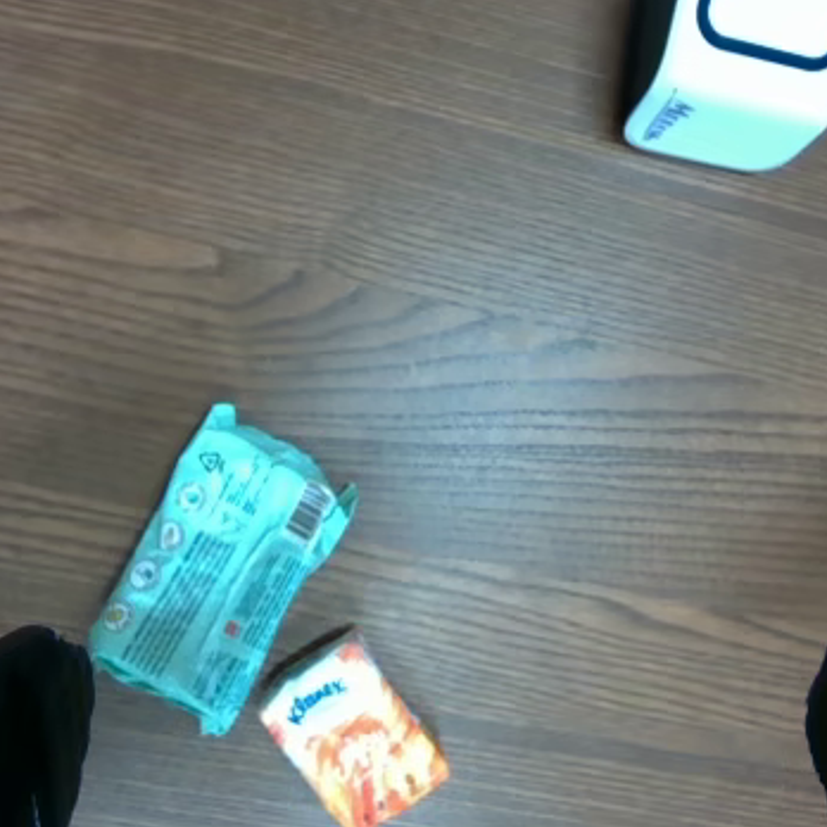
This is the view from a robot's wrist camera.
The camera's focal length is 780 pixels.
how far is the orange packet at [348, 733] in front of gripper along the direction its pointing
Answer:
around 162 millimetres
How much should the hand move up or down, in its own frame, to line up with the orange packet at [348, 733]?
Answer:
down 198 millimetres
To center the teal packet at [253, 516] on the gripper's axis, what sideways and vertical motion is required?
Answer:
left 81 millimetres, then down 118 millimetres
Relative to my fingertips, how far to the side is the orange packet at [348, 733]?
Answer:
left 40 millimetres
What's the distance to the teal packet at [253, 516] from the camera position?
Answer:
around 333 millimetres
